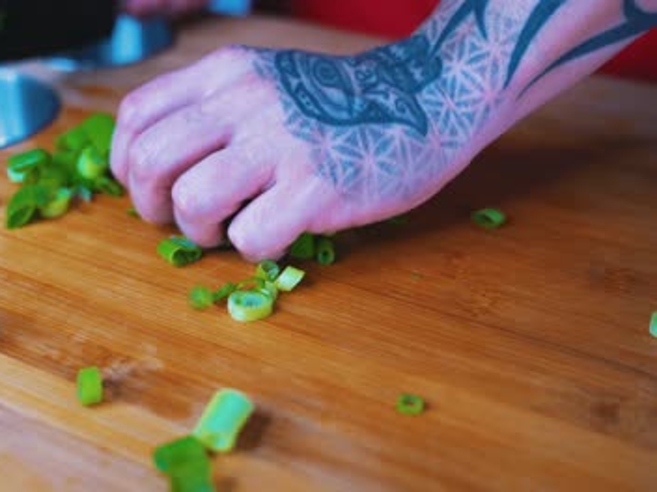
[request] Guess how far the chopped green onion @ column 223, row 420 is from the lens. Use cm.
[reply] 43.9 cm
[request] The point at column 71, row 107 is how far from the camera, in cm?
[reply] 64.7 cm
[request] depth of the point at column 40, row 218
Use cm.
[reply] 55.0 cm
